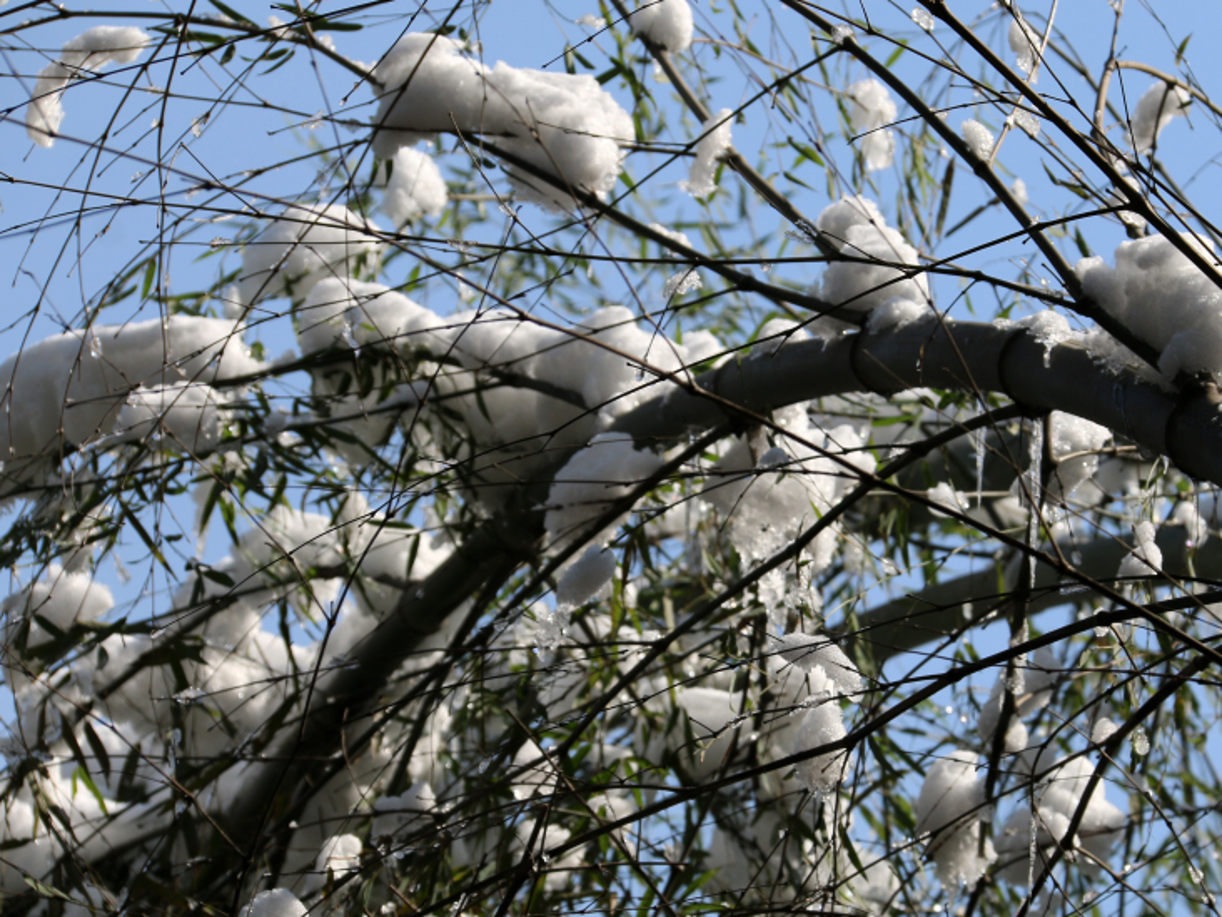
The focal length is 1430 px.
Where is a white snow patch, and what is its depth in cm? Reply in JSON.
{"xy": [503, 116], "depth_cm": 114.2}
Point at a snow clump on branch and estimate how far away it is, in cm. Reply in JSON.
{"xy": [87, 390], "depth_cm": 126.4}
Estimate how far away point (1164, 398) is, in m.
0.786
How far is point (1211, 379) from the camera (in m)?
0.779
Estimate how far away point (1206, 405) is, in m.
0.773
